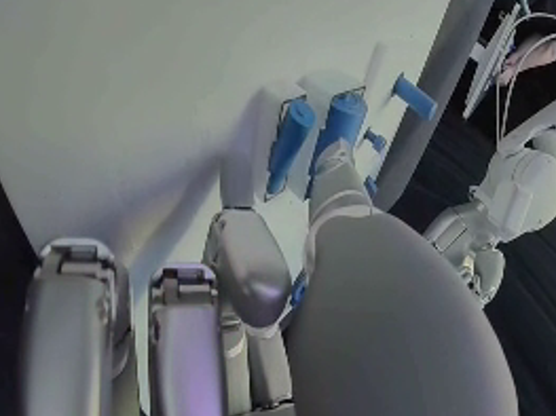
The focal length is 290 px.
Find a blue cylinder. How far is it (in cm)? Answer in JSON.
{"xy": [299, 121], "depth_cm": 12.7}
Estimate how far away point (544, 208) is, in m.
0.272
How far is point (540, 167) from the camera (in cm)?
26.5
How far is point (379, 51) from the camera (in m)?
0.195
